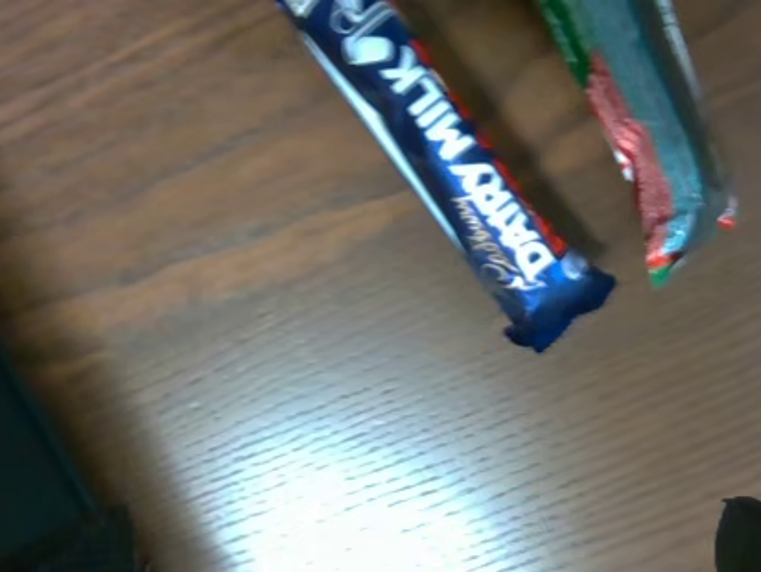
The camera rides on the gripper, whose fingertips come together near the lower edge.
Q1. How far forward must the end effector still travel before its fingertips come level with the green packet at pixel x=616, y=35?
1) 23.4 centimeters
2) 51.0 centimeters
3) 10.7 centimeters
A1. 3

